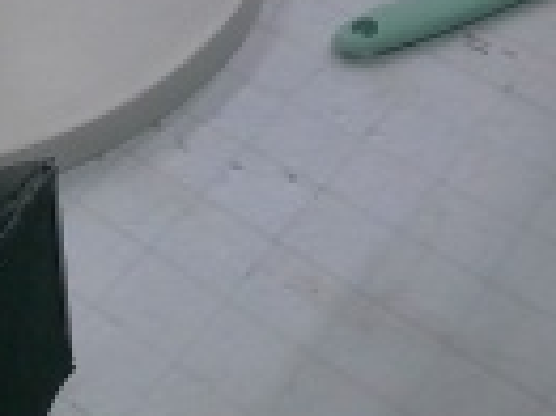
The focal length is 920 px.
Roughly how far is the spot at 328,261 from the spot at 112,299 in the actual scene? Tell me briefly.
Estimated: 2.0 inches.
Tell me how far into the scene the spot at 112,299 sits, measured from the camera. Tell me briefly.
About 8.3 inches from the camera.
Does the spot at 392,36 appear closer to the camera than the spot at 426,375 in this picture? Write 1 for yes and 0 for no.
0
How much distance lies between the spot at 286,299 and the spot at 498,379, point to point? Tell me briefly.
Close to 2.0 inches.
